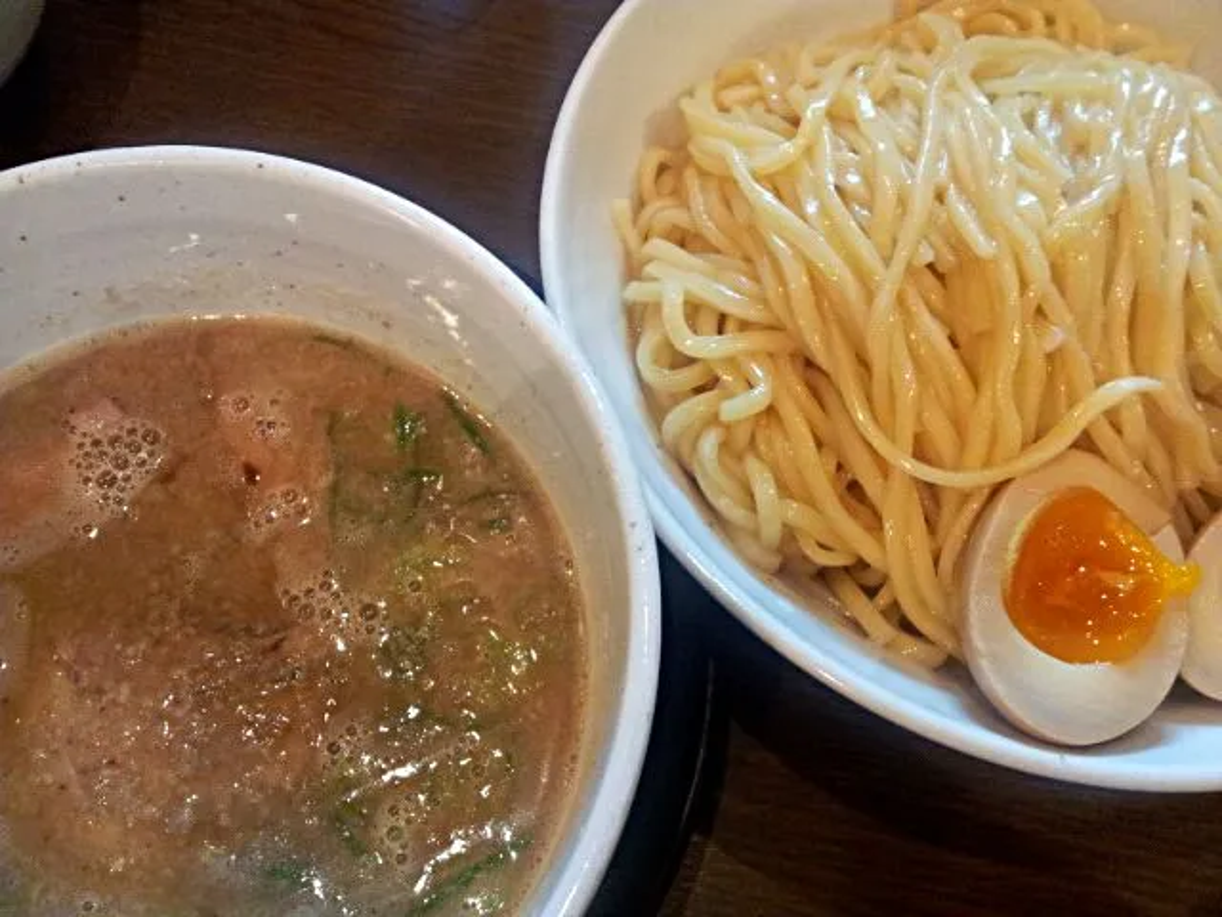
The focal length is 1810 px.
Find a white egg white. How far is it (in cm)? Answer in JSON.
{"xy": [1033, 669], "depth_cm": 33.5}
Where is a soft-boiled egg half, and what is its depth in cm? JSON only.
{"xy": [1085, 604], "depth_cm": 33.8}
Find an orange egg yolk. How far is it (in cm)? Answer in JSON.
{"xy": [1091, 581], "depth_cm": 33.7}
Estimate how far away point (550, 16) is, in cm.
41.8
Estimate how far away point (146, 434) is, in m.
0.318
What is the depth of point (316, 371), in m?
0.323
